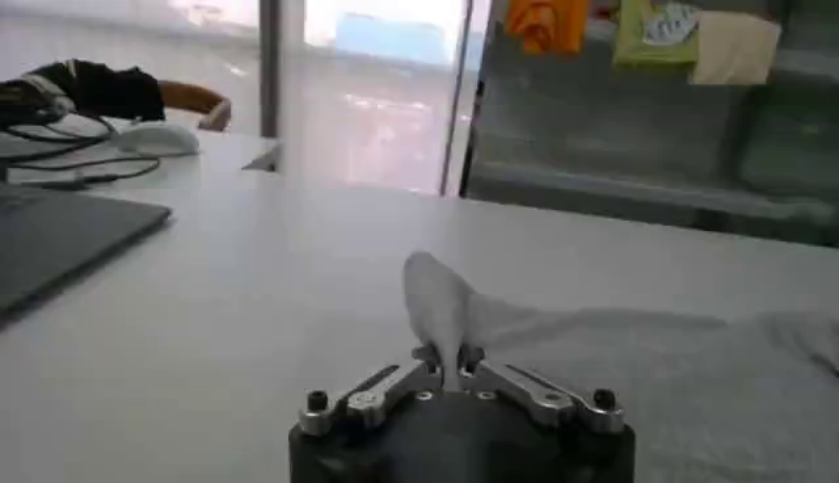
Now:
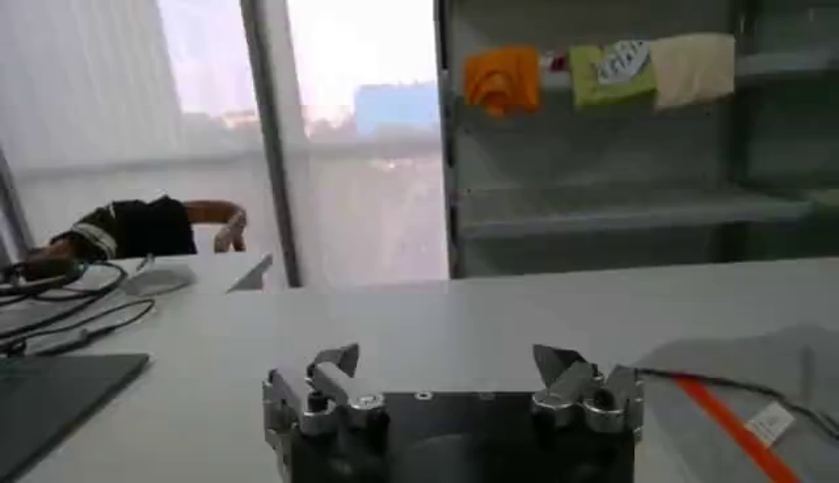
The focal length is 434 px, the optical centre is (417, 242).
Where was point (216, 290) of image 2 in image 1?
[227, 165]
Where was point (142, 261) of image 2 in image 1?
[130, 122]
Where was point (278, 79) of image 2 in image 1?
out of view
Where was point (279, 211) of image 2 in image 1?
[264, 113]
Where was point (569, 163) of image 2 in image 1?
[577, 125]
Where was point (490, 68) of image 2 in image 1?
[538, 1]
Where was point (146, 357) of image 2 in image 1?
[167, 212]
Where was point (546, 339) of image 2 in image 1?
[604, 271]
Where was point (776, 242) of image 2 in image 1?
hidden
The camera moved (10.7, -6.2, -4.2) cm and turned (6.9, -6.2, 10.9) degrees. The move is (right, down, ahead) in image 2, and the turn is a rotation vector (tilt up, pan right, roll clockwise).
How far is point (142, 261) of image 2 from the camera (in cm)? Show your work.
Same point in image 1: (130, 122)
Lens distortion: small
Without the rotation = (130, 122) rotated by (-6.9, 6.2, -10.9) degrees = (186, 229)
Parallax in x = 186 - 142 = 44 px
Pixels from centre = 186 - 417 = -231 px
Depth = (focal length · move right - pixels from centre · move ahead) / parallax = (434 · 10.7 - (-231) · (-4.2)) / 44 = (4643.8 - 970.2) / 44 = 3673.6 / 44 = 83.5 cm
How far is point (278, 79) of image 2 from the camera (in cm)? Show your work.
Same point in image 1: out of view, so can't triangulate
Estimated depth ≈ 165.6 cm
